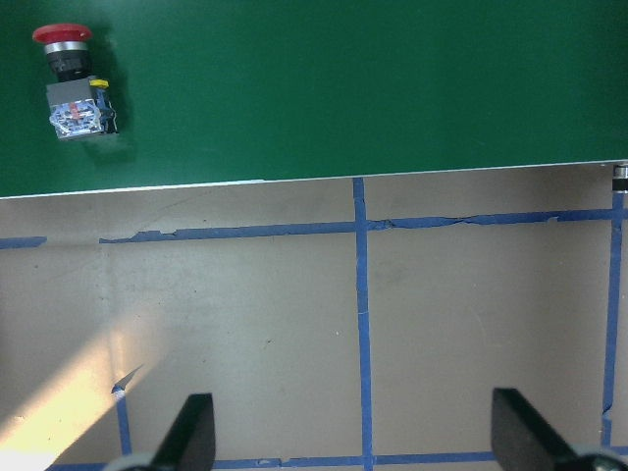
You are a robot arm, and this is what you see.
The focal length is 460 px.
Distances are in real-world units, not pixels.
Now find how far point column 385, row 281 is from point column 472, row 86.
188 millimetres
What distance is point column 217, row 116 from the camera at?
347 millimetres
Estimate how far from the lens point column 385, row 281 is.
435 millimetres
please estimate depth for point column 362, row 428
457 millimetres
